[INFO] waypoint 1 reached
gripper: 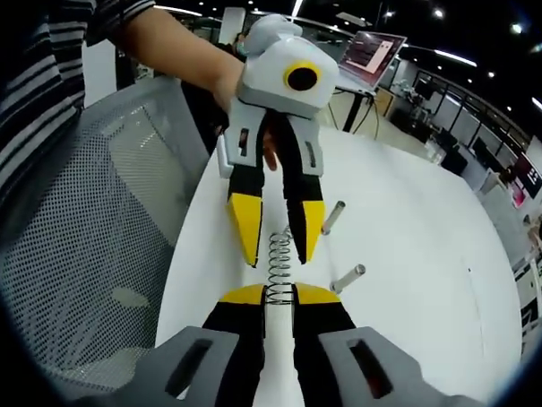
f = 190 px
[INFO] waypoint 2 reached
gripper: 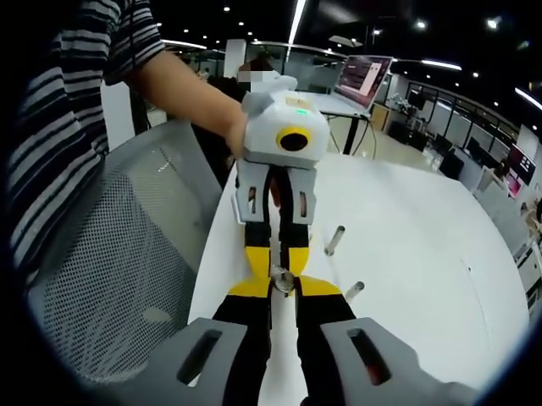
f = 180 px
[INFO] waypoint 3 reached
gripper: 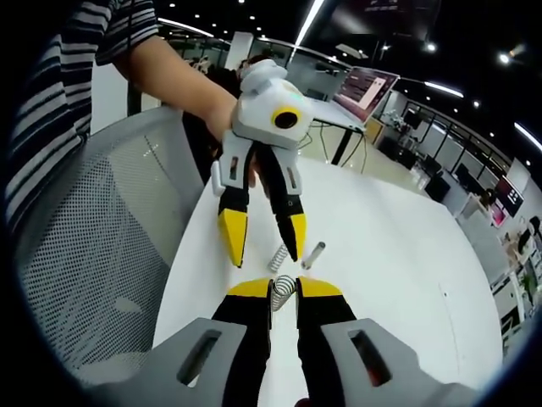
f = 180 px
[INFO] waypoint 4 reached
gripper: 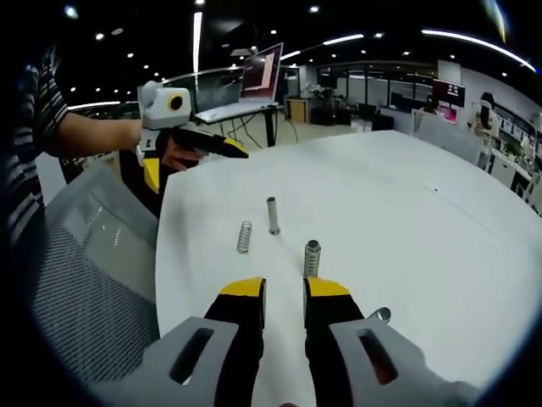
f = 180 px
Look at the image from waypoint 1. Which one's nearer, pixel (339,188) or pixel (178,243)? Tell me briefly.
Pixel (178,243).
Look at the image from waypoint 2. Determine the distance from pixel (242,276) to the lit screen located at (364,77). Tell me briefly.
73.7 cm
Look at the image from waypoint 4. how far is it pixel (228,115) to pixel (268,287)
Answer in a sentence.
My estimate is 51.7 cm.
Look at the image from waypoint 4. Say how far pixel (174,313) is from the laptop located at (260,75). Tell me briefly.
Estimated: 77.3 cm.
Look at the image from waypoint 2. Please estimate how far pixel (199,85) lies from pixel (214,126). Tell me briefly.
Best guess: 7.0 cm.
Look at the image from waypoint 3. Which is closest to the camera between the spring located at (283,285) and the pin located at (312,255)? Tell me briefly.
Looks like the spring.
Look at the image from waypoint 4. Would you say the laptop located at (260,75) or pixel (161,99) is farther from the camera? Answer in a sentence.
My answer is the laptop located at (260,75).
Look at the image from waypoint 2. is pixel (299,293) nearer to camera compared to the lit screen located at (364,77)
Yes.
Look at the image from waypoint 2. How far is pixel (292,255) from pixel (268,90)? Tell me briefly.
Best guess: 14.3 cm.
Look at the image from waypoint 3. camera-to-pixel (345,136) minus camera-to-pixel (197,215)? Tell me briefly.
Looks like 48.8 cm.
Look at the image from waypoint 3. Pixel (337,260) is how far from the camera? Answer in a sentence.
I'd say 28.8 cm.
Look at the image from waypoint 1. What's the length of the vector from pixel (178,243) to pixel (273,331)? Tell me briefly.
Close to 15.0 cm.
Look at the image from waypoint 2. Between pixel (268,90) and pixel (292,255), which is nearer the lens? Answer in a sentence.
That would be pixel (268,90).
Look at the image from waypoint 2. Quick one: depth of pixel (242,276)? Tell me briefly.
22.5 cm, roughly.
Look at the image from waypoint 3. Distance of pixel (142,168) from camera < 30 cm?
Yes.
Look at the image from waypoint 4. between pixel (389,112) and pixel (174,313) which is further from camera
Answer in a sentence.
Pixel (389,112) is the more distant one.
